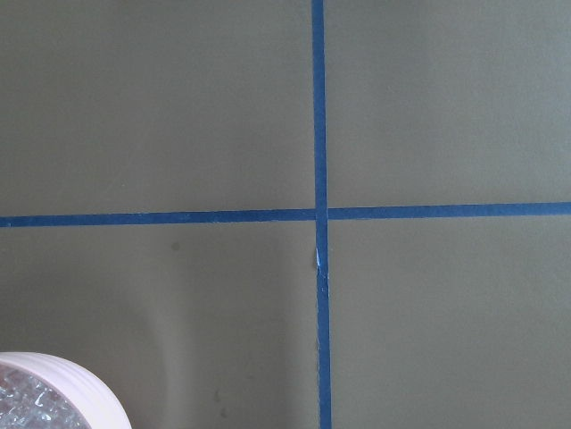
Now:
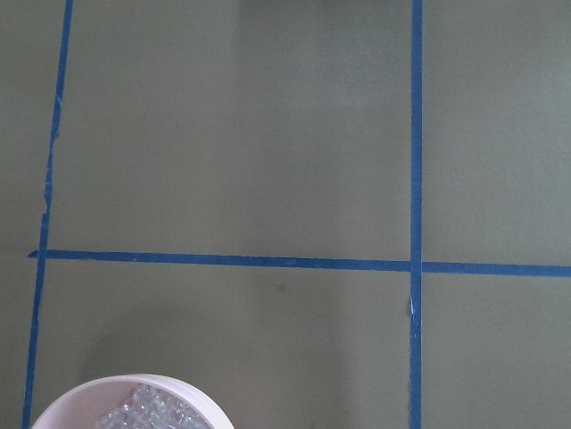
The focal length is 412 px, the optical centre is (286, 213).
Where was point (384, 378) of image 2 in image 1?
[291, 338]
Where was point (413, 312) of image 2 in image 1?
[320, 264]
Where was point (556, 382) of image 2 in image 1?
[471, 330]
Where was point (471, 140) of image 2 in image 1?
[378, 69]
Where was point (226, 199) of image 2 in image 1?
[108, 150]
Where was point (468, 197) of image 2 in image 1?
[376, 134]
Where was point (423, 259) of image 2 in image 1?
[329, 205]
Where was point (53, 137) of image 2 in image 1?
out of view
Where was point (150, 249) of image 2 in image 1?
[25, 212]
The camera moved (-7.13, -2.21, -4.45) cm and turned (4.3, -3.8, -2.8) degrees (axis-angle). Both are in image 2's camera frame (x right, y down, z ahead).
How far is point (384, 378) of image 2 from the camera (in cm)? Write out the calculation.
Same point in image 1: (291, 338)
Lens distortion: small
Without the rotation = (291, 338) rotated by (-4.3, 3.8, 2.8) degrees = (312, 374)
Shift in x = 312 - 384 = -72 px
Pixels from centre = 312 - 286 = 26 px
Depth = (focal length * move right - pixels from centre * move ahead) / shift = (412 * (-7.13) - 26 * (-4.45)) / (-72) = (-2937.56 - (-115.7)) / (-72) = -2821.86 / (-72) = 39.2 cm
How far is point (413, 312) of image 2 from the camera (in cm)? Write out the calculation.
Same point in image 1: (320, 264)
Lens distortion: small
Without the rotation = (320, 264) rotated by (-4.3, 3.8, 2.8) degrees = (345, 299)
Shift in x = 345 - 413 = -68 px
Pixels from centre = 345 - 286 = 59 px
Depth = (focal length * move right - pixels from centre * move ahead) / shift = (412 * (-7.13) - 59 * (-4.45)) / (-68) = (-2937.56 - (-262.55)) / (-68) = -2675.01 / (-68) = 39.3 cm
